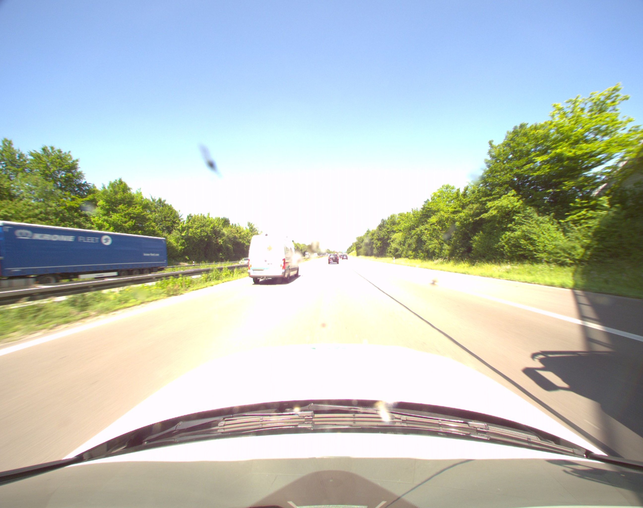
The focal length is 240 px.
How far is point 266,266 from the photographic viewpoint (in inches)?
428

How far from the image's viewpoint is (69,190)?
33.9m

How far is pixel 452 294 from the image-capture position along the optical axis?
8911mm

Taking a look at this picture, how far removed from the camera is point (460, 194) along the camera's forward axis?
26120 millimetres

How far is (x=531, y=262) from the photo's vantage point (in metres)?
16.6

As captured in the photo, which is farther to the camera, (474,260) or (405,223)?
(405,223)

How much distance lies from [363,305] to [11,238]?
20.9 m

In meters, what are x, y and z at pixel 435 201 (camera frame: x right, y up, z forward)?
(15.17, 7.01, 33.43)

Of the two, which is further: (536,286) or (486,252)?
(486,252)

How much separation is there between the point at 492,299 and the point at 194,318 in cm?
889

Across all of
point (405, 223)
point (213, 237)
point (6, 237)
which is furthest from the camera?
point (213, 237)

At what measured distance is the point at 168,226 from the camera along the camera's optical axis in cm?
4996

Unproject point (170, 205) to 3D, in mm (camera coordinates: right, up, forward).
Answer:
(-33718, 9995, 52101)

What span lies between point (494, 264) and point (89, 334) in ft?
76.8

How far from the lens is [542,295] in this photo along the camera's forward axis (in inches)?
335

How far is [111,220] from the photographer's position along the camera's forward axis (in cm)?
3213

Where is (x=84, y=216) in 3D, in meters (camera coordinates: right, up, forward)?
(-33.06, 4.86, 32.98)

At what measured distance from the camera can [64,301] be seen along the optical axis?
764 centimetres

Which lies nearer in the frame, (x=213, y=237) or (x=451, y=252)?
(x=451, y=252)

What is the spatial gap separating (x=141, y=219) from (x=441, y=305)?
143 ft

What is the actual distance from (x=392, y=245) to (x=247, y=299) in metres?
44.1

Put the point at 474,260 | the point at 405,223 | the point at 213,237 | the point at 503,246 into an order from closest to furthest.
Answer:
1. the point at 503,246
2. the point at 474,260
3. the point at 405,223
4. the point at 213,237

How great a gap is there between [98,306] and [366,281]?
1083cm
